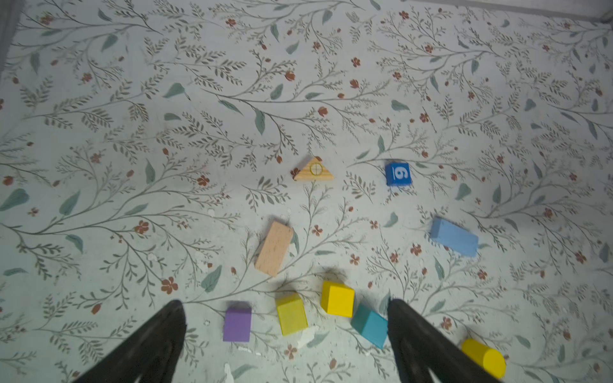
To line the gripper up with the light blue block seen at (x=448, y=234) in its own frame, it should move 22.8 centimeters right and 10.2 centimeters down.
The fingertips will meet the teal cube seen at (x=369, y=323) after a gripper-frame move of 9.6 centimeters right, 15.7 centimeters down and 9.7 centimeters forward.
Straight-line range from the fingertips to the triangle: 22.1 centimeters.
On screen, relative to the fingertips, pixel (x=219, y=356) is lower.
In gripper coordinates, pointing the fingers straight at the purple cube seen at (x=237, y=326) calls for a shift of 5.7 centimeters left and 15.5 centimeters down.
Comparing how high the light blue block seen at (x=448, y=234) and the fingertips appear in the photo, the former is higher.
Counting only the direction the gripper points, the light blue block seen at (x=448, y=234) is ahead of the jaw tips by 18.0 centimeters.
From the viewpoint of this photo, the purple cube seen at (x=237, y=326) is 24.8 centimeters away.
